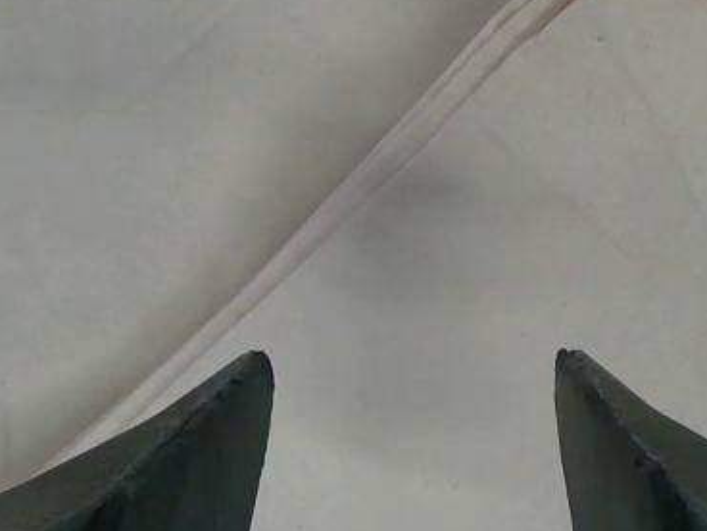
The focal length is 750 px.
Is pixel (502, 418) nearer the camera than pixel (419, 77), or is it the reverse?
pixel (419, 77)
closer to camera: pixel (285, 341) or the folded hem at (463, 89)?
the folded hem at (463, 89)
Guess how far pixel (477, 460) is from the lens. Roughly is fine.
about 28 centimeters
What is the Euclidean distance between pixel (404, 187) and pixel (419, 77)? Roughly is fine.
about 3 centimeters
